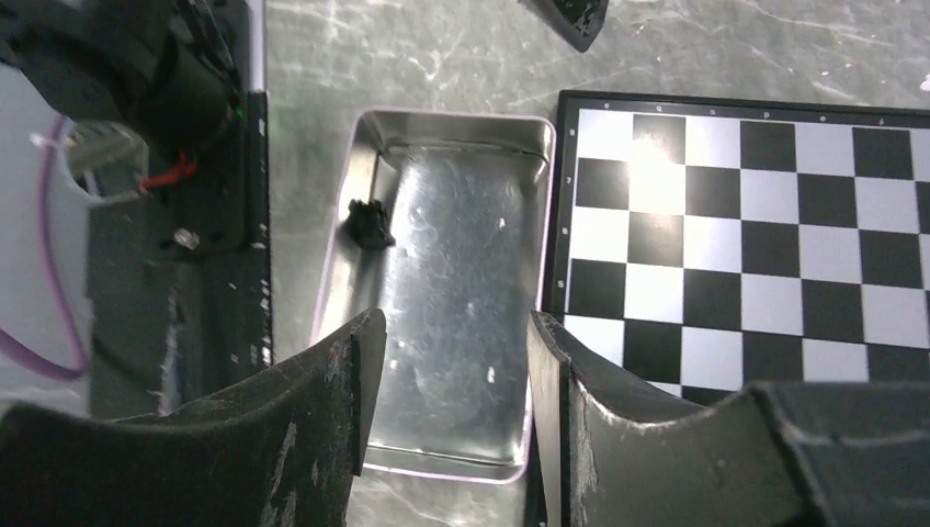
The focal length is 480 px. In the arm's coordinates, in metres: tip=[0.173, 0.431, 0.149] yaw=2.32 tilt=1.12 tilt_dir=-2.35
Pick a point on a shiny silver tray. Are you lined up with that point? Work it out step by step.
Shiny silver tray: at (453, 169)
Spot straight below the gripper: (483, 351)
Gap right in the picture ≈ -0.019 m
Gap up in the picture ≈ 0.116 m
Picture right, in the arm's axes = (cos(yaw), sin(yaw)) = (cos(2.32), sin(2.32)) = (-0.681, 0.732)
Picture up, in the arm's axes = (-sin(yaw), cos(yaw)) = (-0.732, -0.681)
Move = gap right · picture right + gap up · picture up = -0.019 · (-0.681, 0.732) + 0.116 · (-0.732, -0.681) = (-0.072, -0.093) m
Target = tip + move = (0.173, 0.431) + (-0.072, -0.093) = (0.101, 0.338) m
Distance to move = √((-0.072)² + (-0.093)²) = 0.118 m
Lined up (within 0.02 m)? 0.118 ≥ 0.02, so no
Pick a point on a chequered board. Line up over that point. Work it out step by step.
Chequered board: at (740, 275)
Spot straight below the gripper: (483, 351)
Gap right in the picture ≈ 0.146 m
Gap up in the picture ≈ 0.041 m
Picture right, in the arm's axes = (cos(yaw), sin(yaw)) = (cos(2.32), sin(2.32)) = (-0.681, 0.732)
Picture up, in the arm's axes = (-sin(yaw), cos(yaw)) = (-0.732, -0.681)
Move = gap right · picture right + gap up · picture up = 0.146 · (-0.681, 0.732) + 0.041 · (-0.732, -0.681) = (-0.129, 0.079) m
Target = tip + move = (0.173, 0.431) + (-0.129, 0.079) = (0.044, 0.510) m
Distance to move = √((-0.129)² + 0.079²) = 0.151 m
Lined up already (within 0.02 m)? 0.151 ≥ 0.02, so no
